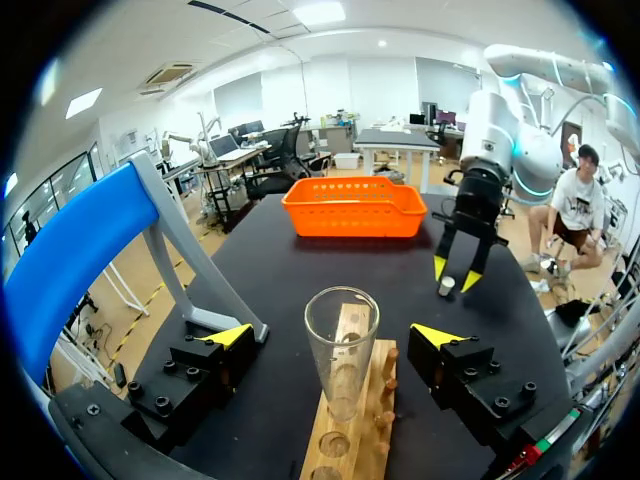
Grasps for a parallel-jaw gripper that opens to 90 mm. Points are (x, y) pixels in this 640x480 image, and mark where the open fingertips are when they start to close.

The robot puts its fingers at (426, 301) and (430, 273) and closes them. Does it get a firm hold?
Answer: No

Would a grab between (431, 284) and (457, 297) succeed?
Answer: Yes

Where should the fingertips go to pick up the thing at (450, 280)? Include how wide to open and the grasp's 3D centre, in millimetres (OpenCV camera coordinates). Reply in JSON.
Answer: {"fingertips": [[433, 285], [456, 294]], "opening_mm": 42, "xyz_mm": [184, 64, 301]}

